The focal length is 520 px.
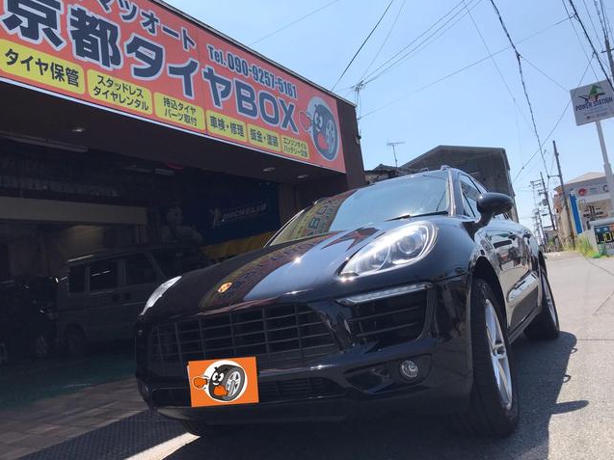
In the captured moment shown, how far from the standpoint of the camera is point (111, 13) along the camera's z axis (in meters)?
5.19

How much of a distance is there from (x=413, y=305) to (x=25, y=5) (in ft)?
13.9

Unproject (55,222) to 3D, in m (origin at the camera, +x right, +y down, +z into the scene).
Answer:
(-4.64, -0.14, 9.51)

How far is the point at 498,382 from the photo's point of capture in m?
2.43

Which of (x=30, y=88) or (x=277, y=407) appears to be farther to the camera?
(x=30, y=88)

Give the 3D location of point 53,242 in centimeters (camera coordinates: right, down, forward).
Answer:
(-590, 29, 1200)

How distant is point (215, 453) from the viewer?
2762mm

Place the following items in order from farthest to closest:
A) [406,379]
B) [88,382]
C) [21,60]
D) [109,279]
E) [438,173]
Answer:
[109,279] > [88,382] > [21,60] > [438,173] > [406,379]

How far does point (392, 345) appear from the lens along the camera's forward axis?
2.08m

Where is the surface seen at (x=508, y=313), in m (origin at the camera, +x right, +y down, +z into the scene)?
(1.19, 0.49, 3.04)

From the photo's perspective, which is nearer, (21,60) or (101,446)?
(101,446)

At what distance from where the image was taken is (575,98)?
20114 millimetres

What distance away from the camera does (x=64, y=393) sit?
5.23 meters

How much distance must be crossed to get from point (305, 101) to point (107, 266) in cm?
400

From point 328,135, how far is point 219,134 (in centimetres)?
308

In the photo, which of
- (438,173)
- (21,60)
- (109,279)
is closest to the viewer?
(438,173)

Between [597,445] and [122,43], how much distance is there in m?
5.19

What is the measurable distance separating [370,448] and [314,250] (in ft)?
3.29

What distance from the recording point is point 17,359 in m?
8.94

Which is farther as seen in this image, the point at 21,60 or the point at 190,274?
the point at 21,60

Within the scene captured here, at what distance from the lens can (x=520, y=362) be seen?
3.98m

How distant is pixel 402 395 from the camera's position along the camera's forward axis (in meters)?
2.06

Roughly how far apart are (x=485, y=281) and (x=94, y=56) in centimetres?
418
